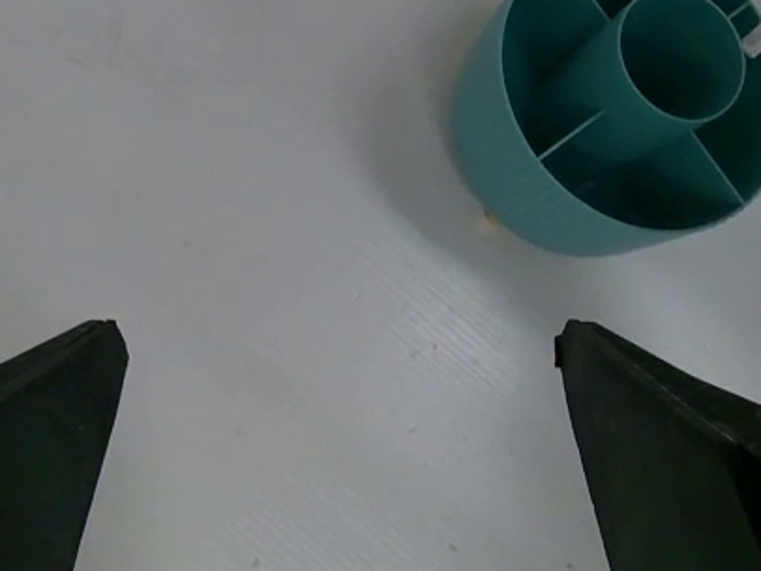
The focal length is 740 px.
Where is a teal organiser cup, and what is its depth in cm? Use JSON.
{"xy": [619, 126], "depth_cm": 32.6}
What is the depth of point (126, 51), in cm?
38.1
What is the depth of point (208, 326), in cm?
36.5
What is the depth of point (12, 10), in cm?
37.2
